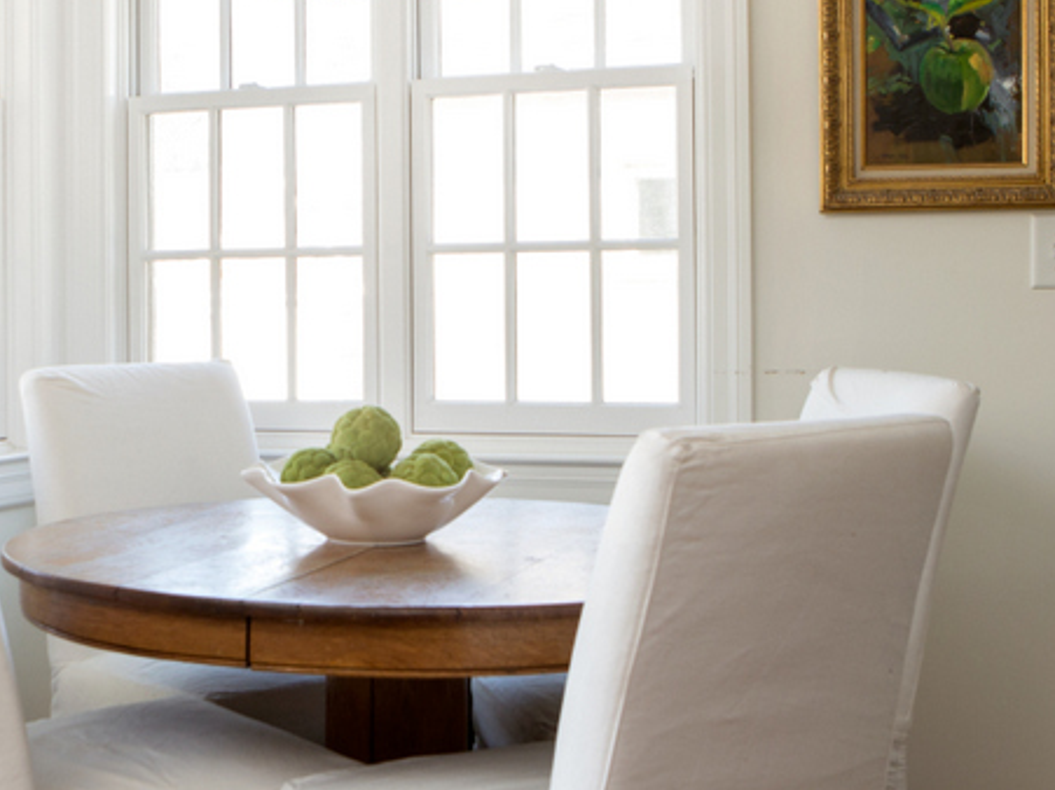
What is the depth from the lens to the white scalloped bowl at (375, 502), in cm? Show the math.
Edge pixels: (242, 477), (504, 477)
Real size across the view ≈ 36.5 cm
Size in pixels = 504 − 242 = 262 px
Focal length ≈ 1510 px
Depth = focal length × real size ÷ size in pixels = 1510 × 36.5 ÷ 262 = 210.4 cm
